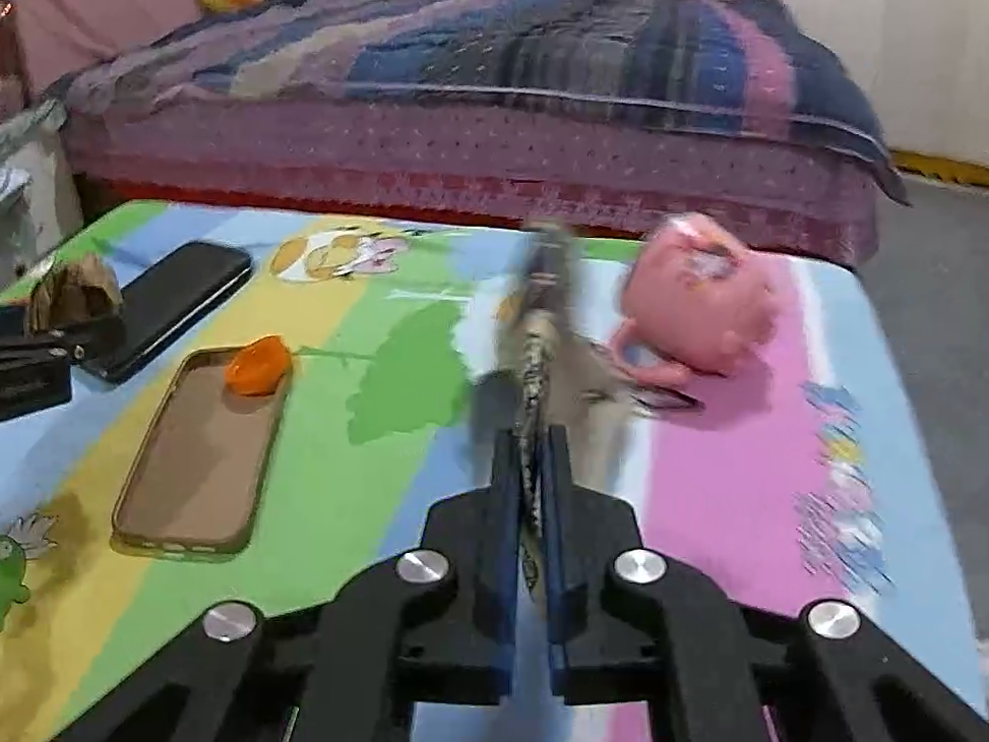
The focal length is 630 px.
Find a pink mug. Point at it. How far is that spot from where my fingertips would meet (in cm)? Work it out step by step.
Where the fingertips would meet: at (531, 453), depth ~ 12.9 cm
Pink mug: at (701, 299), depth ~ 31.6 cm
Ahead = object depth - fingertip depth = 31.6 - 12.9 = 18.7 cm
Right of the fingertips ~ 9.0 cm
Down from the fingertips ~ -2.7 cm
Straight-line distance = sqrt(ahead**2 + right**2 + down**2) = sqrt(18.7**2 + 9.0**2 + (-2.7)**2) = 20.9 cm
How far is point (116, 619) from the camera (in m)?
0.197
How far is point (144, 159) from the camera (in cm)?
137.8
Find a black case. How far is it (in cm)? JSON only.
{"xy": [193, 276], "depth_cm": 41.6}
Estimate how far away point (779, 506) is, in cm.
25.6
